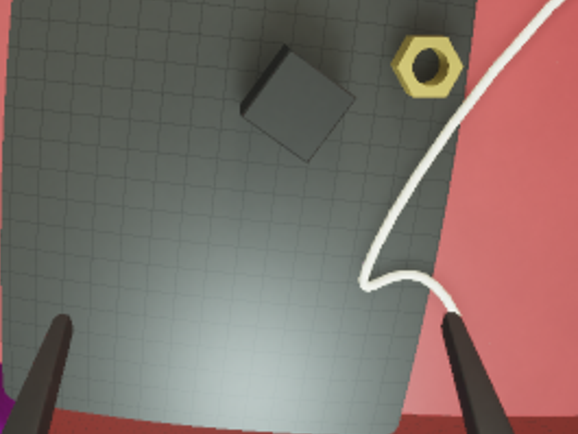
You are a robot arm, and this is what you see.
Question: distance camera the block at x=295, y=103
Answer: 325 mm

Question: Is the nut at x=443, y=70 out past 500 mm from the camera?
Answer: no

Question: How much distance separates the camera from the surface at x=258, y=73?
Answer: 359 mm

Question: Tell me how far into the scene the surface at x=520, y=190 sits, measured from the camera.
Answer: 394 mm

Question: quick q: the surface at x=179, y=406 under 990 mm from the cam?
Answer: yes

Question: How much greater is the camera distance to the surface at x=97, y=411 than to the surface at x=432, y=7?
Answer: 60 mm

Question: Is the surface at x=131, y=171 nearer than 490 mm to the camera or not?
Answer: yes

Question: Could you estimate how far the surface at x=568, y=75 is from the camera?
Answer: 375 mm

